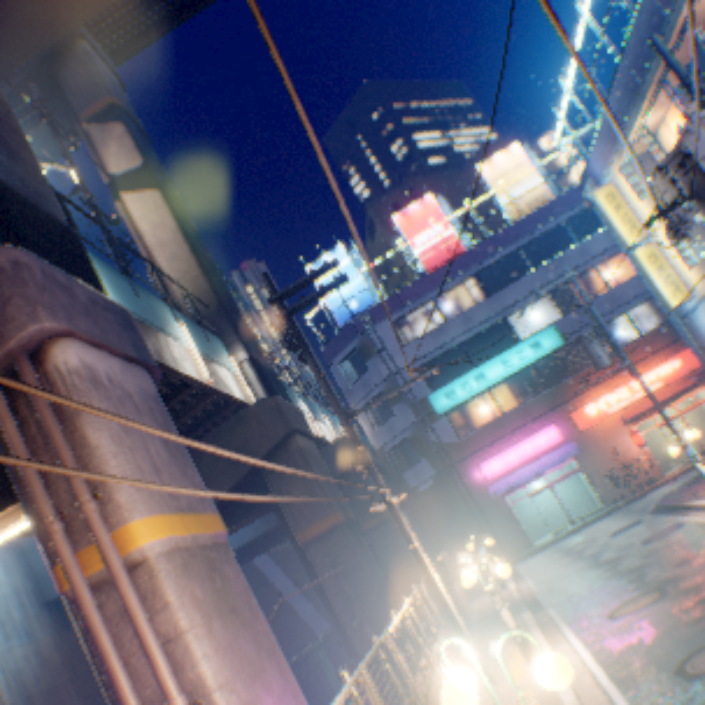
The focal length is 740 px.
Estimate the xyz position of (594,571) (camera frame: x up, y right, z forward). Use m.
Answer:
(-6.83, 7.40, 22.96)

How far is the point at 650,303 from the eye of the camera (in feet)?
135

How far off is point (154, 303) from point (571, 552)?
20.3 metres

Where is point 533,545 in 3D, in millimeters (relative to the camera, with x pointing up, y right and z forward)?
(-10348, 9486, 39235)

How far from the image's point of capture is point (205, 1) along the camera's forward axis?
3089 centimetres

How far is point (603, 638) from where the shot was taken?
14643 millimetres

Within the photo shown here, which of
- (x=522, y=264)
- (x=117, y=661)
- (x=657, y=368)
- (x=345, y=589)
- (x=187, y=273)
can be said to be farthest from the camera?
(x=522, y=264)

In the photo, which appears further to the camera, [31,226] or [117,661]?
[31,226]

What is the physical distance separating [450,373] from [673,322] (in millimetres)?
14136

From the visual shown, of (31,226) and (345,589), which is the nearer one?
(31,226)

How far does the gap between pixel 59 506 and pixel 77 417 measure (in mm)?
1177

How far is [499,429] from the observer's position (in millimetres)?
40372

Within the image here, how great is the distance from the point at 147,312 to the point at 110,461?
28.6 feet

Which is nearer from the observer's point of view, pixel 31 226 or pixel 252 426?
pixel 31 226

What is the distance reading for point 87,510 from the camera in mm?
9069

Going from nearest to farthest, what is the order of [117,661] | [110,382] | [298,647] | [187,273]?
[117,661]
[110,382]
[187,273]
[298,647]

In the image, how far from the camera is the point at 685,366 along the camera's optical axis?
39.7 metres

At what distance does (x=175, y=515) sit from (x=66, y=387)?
2310 millimetres

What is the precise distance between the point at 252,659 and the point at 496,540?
101 ft

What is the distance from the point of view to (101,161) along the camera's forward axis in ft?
90.3

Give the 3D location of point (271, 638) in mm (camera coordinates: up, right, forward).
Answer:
(-4474, -1281, 11216)

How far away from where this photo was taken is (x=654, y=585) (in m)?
16.9

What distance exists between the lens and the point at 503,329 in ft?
138
